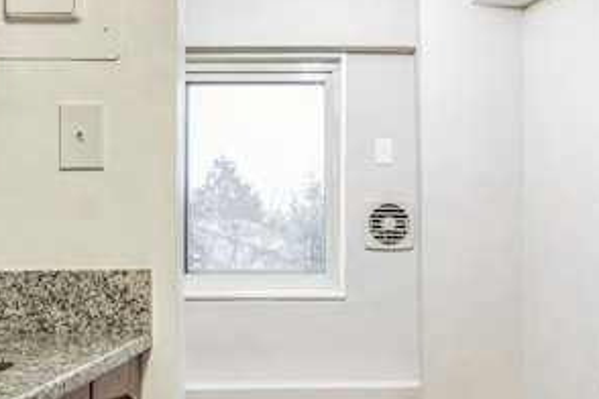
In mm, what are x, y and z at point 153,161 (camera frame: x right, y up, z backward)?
(-286, 74, -1695)

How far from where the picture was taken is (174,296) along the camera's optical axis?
1.69 metres

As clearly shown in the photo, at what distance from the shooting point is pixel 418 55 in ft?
13.2

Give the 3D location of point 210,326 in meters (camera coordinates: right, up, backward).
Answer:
(-0.43, -0.61, -4.19)

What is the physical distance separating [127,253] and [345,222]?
2.63m

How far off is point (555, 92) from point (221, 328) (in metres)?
1.87

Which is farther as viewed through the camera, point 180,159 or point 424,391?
point 424,391

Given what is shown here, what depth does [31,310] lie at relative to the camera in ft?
5.50

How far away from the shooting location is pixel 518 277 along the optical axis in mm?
3977

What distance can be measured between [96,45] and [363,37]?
8.57 feet

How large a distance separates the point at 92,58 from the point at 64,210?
1.00ft

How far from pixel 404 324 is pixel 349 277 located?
13.6 inches

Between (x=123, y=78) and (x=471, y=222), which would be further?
(x=471, y=222)

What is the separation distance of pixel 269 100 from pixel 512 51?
1.18 meters

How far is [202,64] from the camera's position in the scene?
4.28 meters

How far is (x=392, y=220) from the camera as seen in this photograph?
4251 millimetres

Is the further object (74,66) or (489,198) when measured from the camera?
(489,198)

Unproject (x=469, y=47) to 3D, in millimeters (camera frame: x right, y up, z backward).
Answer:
(760, 682, -3966)

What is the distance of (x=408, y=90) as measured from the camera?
4.29 meters

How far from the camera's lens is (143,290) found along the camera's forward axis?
1689 mm

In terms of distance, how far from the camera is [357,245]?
4.25 meters
